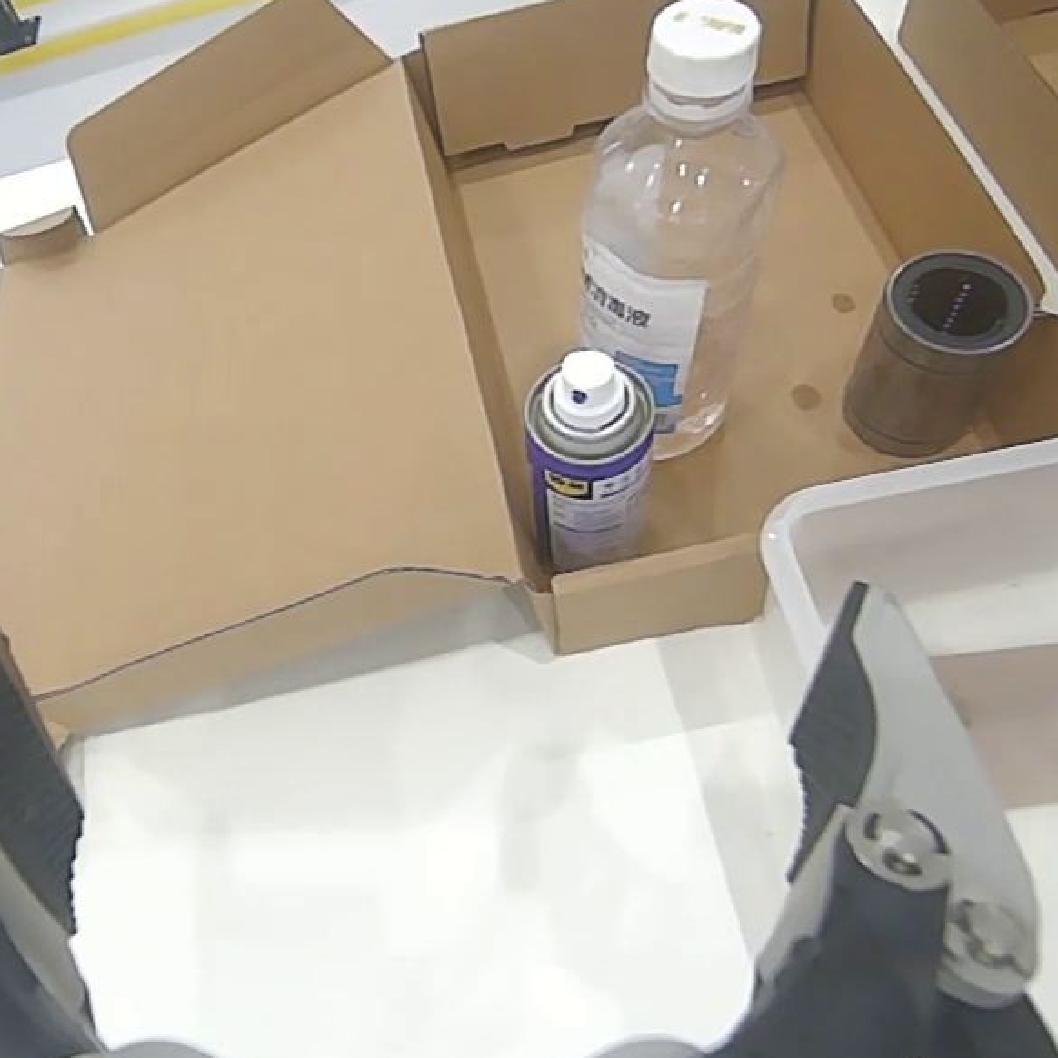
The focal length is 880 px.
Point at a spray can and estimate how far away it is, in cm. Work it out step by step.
Pixel: (595, 460)
Opposite edges: (529, 461), (651, 461)
Span in the image = 651 - 529 = 122 px
Physical span ≈ 4.1 cm
Depth = focal length × physical span / span in the image = 880 × 4.1 / 122 = 29.6 cm
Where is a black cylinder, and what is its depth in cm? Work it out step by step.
Pixel: (937, 353)
Opposite edges: (874, 447), (986, 256)
Span in the image = √((986 - 874)² + (447 - 256)²) = 221 px
Physical span ≈ 8.3 cm
Depth = focal length × physical span / span in the image = 880 × 8.3 / 221 = 33.0 cm
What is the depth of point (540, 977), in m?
0.305
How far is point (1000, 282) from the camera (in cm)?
31.6
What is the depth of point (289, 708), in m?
0.367
